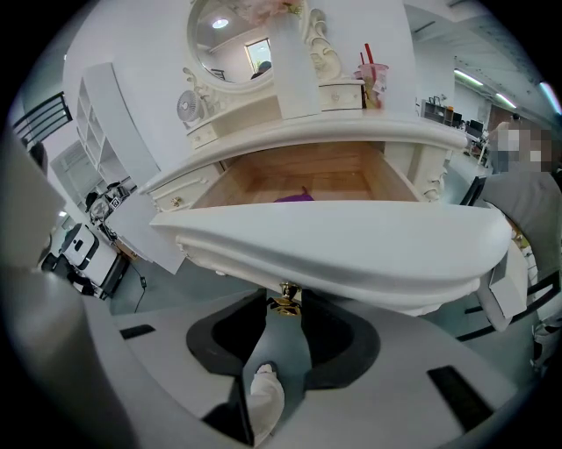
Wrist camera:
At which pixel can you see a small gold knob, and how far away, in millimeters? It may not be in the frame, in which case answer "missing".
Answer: (x=285, y=302), 97 mm
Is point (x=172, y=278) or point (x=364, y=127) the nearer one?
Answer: Point (x=364, y=127).
